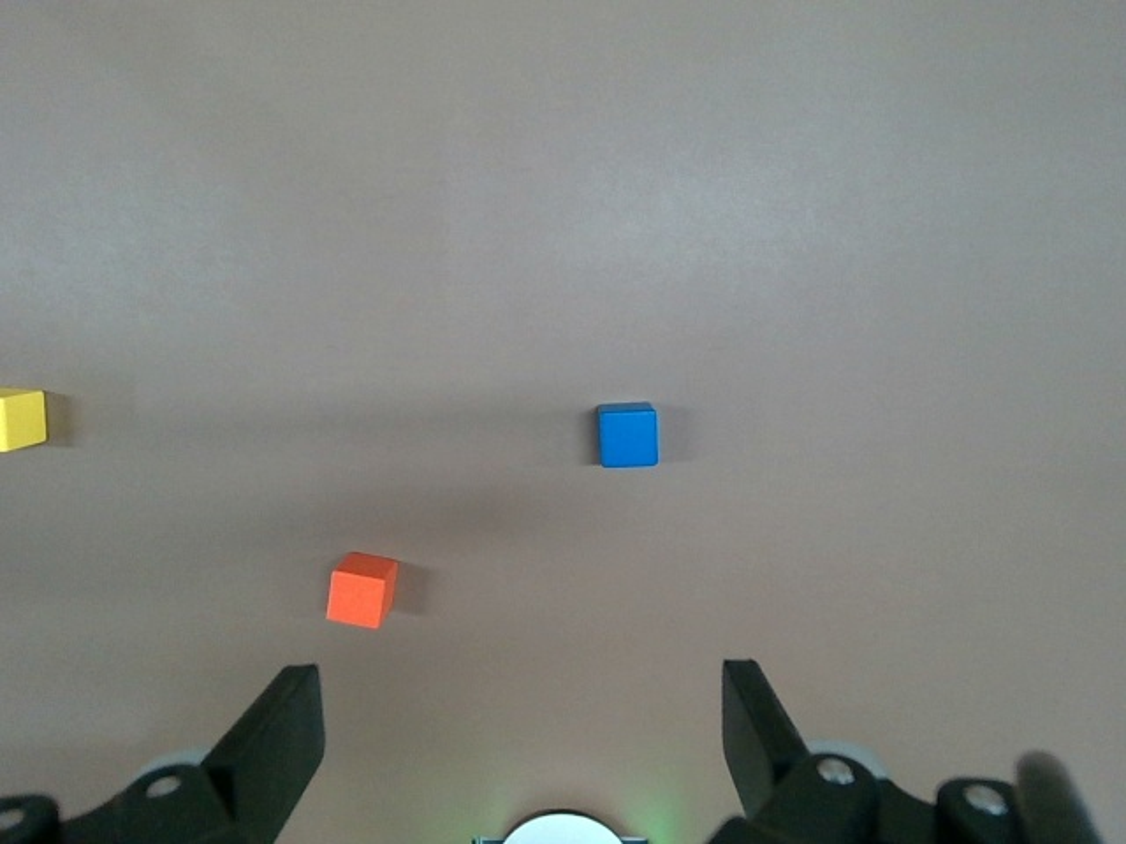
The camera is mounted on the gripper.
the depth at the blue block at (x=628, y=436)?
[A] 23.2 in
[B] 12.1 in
A
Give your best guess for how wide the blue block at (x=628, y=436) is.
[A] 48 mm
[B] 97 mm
A
